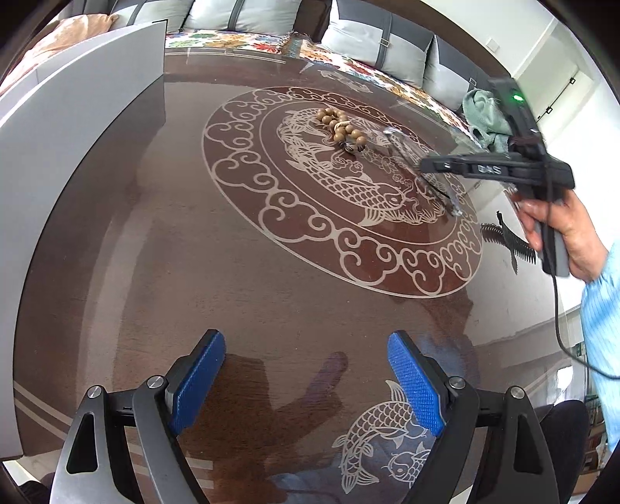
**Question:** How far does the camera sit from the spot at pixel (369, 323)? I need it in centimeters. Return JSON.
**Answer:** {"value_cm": 15.4}

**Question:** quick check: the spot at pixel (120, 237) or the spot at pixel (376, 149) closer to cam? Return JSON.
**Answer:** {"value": "spot at pixel (120, 237)"}

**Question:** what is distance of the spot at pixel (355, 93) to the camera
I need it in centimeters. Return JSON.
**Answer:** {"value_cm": 34.6}

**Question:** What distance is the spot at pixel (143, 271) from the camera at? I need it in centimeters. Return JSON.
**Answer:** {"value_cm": 12.4}

